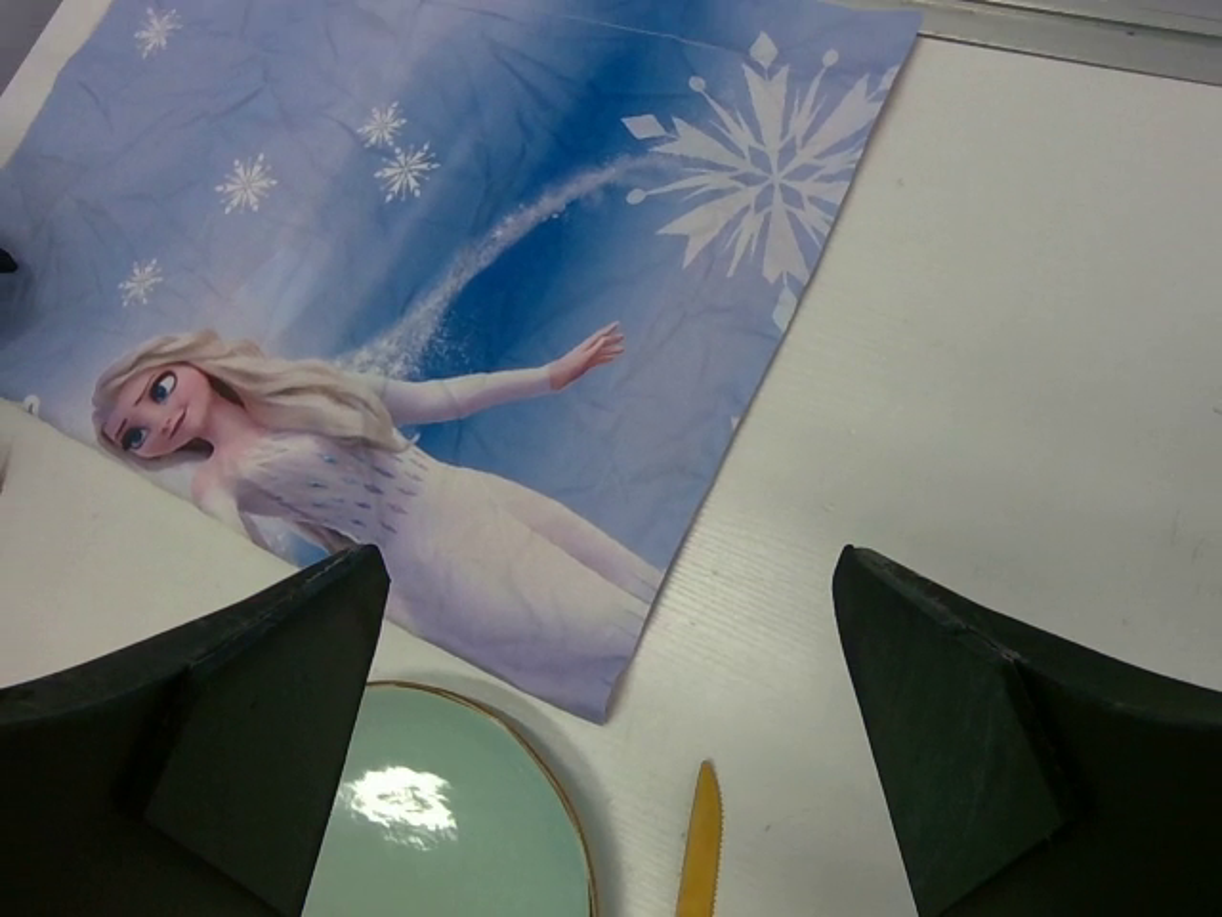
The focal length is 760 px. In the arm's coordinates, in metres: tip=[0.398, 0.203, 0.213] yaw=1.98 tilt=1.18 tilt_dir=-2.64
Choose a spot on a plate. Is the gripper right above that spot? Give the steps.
Plate: at (451, 820)
Spot straight below the gripper: (708, 638)
Error right in the picture ~ -0.121 m
Error up in the picture ~ -0.081 m
Picture right, in the arm's axes = (cos(yaw), sin(yaw)) = (cos(1.98), sin(1.98)) = (-0.398, 0.917)
Picture up, in the arm's axes = (-sin(yaw), cos(yaw)) = (-0.917, -0.398)
Move = error right * picture right + error up * picture up = -0.121 * (-0.398, 0.917) + (-0.081) * (-0.917, -0.398) = (0.122, -0.079) m
New position = tip + move = (0.398, 0.203) + (0.122, -0.079) = (0.520, 0.124) m
Length of the move = sqrt(0.122**2 + (-0.079)**2) = 0.145 m
Lined up (within 0.02 m)? 0.145 >= 0.02, so no
